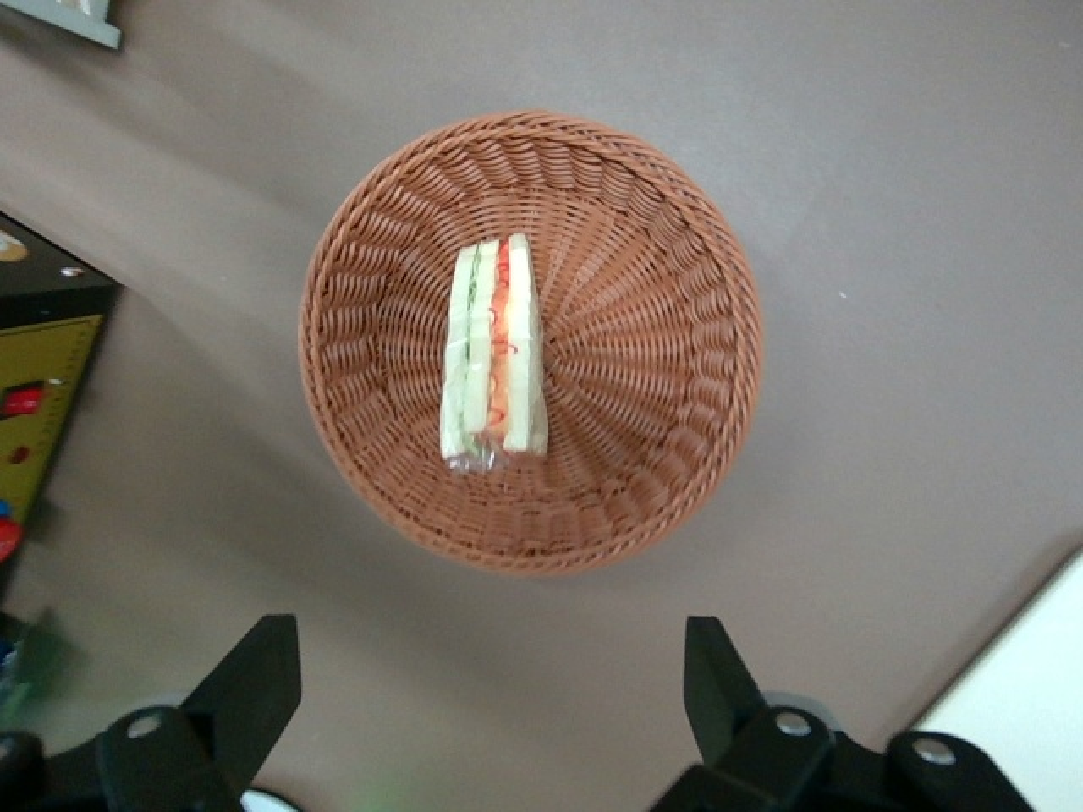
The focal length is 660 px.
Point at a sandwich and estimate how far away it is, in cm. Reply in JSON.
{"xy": [493, 356], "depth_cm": 37.3}
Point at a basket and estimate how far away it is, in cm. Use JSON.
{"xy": [677, 389], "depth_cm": 45.0}
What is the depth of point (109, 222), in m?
0.472
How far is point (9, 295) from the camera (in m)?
0.388
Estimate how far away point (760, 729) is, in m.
0.103
